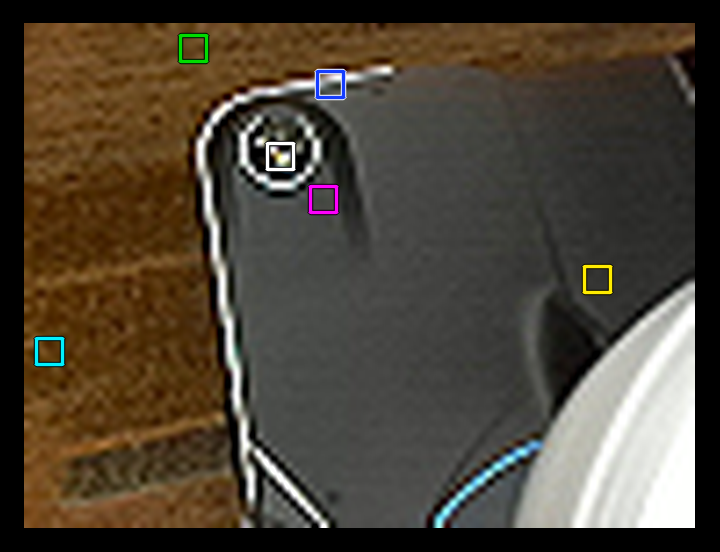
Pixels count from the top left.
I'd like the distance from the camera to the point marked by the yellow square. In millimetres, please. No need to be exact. Somewhere near 479 millimetres.
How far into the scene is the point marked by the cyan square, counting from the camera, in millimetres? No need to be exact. That's 662 millimetres.
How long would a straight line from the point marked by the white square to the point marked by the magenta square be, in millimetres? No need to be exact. Around 41 millimetres.
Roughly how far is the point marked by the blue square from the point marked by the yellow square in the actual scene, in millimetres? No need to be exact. roughly 246 millimetres
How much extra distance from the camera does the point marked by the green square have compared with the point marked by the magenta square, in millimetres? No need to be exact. Roughly 304 millimetres farther from the camera.
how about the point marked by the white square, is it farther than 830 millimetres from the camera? no
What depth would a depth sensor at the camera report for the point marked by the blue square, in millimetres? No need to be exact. Depth: 494 millimetres.
